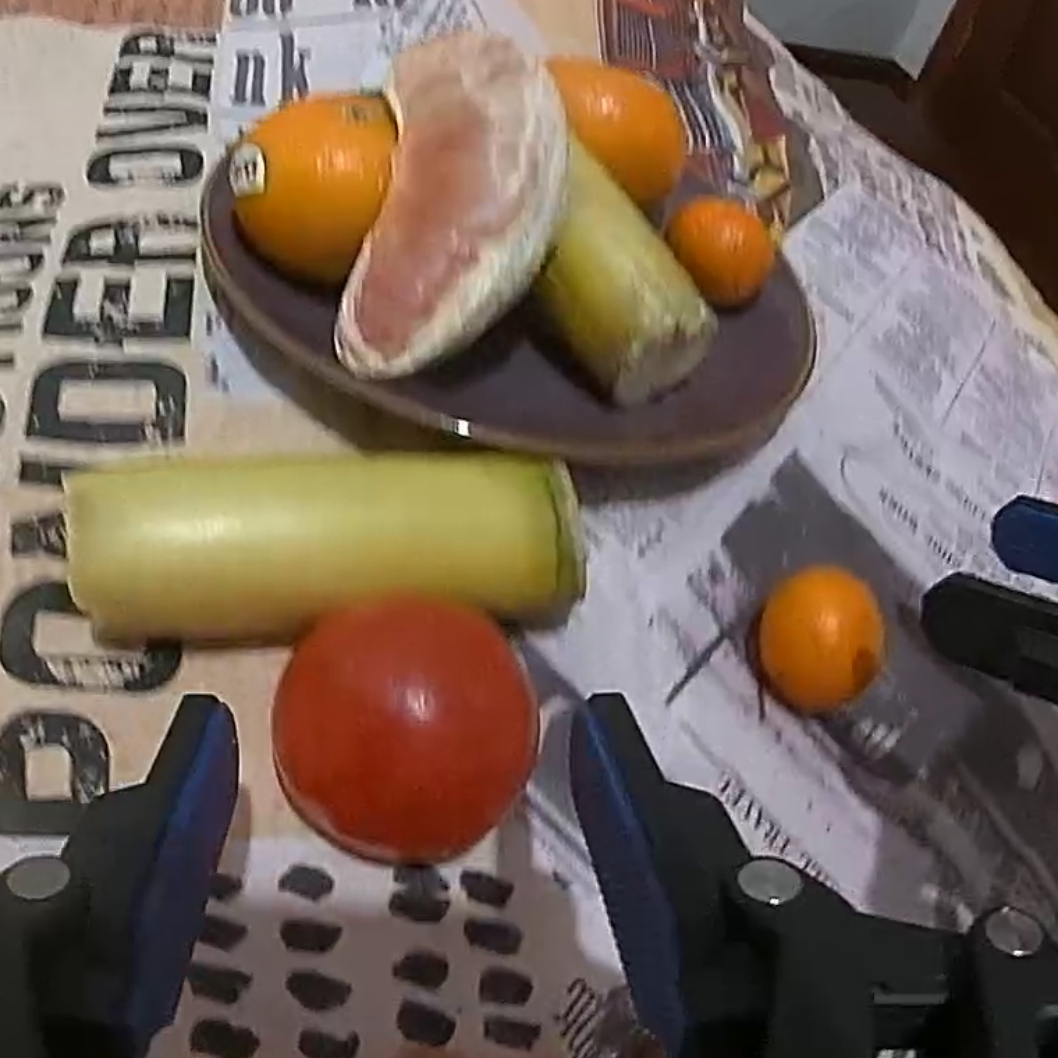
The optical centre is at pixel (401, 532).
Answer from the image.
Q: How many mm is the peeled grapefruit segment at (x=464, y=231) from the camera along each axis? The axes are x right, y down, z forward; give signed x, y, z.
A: (13, -63, 197)
